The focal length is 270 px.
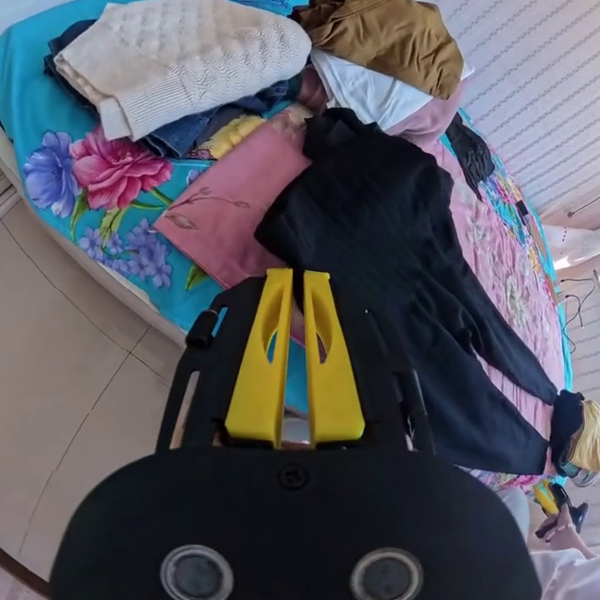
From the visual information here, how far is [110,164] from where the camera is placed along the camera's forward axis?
239 millimetres

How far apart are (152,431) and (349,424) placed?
2.811ft

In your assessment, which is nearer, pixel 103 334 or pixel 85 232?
pixel 85 232

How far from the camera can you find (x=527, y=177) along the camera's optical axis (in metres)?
1.572

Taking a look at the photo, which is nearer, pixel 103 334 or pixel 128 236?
pixel 128 236

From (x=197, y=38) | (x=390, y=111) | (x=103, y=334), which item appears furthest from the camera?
(x=103, y=334)

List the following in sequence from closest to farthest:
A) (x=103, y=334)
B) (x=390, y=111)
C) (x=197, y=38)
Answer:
(x=197, y=38), (x=390, y=111), (x=103, y=334)

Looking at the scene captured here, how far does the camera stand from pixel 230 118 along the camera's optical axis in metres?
0.320

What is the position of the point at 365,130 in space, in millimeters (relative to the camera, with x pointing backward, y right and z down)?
(-368, 106, -271)

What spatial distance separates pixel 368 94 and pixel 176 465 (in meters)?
0.549

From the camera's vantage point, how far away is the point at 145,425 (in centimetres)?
68.3

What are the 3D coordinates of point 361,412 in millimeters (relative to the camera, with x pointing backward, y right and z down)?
(-69, 16, 31)

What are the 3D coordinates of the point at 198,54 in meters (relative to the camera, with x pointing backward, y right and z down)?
(-0.212, -0.121, -0.280)

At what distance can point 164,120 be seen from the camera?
21.4cm

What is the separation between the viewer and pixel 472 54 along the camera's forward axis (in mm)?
1077

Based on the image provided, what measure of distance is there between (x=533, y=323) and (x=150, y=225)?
3.793ft

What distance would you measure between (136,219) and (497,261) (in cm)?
93.5

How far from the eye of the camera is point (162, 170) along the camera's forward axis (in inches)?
10.25

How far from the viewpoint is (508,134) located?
4.616ft

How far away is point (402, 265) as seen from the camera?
0.374 metres

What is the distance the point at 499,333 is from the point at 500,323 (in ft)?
0.128

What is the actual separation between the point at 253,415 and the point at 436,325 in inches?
14.84

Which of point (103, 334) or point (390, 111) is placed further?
point (103, 334)
